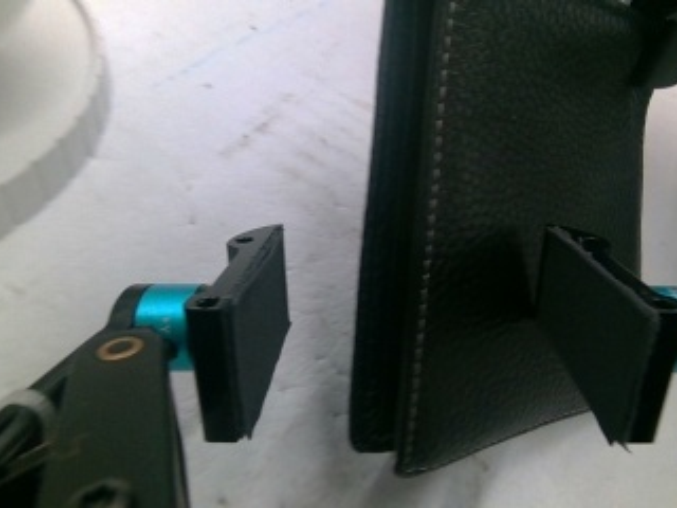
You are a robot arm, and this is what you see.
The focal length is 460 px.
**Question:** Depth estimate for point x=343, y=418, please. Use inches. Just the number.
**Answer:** 4.7

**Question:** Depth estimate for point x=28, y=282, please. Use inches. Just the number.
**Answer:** 4.7

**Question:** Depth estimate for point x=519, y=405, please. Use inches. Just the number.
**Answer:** 4.1

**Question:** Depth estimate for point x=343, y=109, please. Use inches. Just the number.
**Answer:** 7.6

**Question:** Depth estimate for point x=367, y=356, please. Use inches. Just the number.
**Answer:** 3.3

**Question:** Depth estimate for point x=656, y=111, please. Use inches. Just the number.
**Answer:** 11.1

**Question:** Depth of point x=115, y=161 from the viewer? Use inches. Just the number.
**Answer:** 5.8

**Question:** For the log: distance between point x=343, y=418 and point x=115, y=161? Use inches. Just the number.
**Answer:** 4.1

